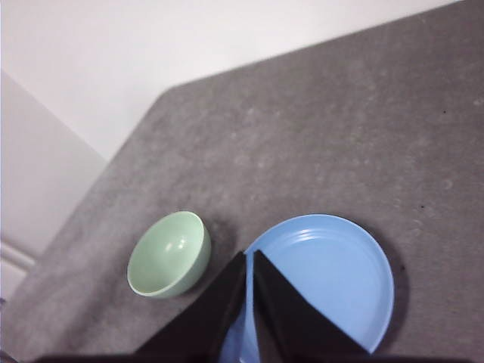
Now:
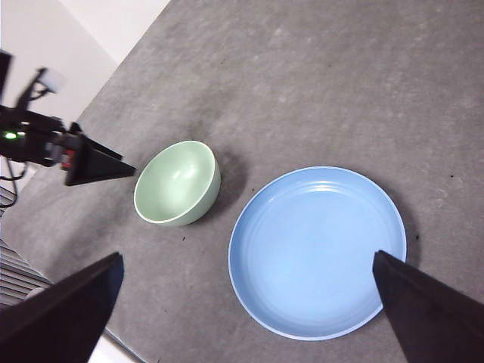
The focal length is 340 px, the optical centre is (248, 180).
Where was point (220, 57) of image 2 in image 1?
[202, 139]
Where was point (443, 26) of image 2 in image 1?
[389, 86]
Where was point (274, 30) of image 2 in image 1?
[247, 111]
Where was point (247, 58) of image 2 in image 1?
[226, 136]
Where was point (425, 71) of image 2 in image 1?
[381, 123]
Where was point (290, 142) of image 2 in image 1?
[272, 201]
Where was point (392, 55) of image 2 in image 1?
[350, 115]
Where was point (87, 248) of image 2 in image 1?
[82, 337]
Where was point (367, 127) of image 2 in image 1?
[340, 176]
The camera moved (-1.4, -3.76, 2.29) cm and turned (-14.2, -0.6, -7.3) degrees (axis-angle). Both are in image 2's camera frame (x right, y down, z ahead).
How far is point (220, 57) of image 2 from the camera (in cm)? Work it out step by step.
Same point in image 1: (202, 139)
Lens distortion: small
Corrected for the turn = (202, 139) rotated by (14.2, 0.6, 7.3) degrees = (214, 43)
Parallax in y = 43 - 57 = -14 px
Pixels from centre = 43 - 180 = -137 px
Depth = (focal length × move down - pixels from centre × move ahead) / parallax = (340 × (-3.76) - (-137) × 2.29) / (-14) = (-1278.4 - (-313.73)) / (-14) = -964.67 / (-14) = 68.9 cm
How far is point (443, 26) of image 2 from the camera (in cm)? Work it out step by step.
Same point in image 1: (389, 86)
Lens distortion: small
Corrected for the turn = (389, 86) rotated by (14.2, 0.6, 7.3) degrees = (425, 8)
Parallax in x = 425 - 443 = -18 px
Pixels from centre = 425 - 248 = 177 px
Depth = (focal length × move right - pixels from centre × move ahead) / parallax = (340 × (-1.4) - 177 × 2.29) / (-18) = (-476 - 405.33) / (-18) = -881.33 / (-18) = 49.0 cm
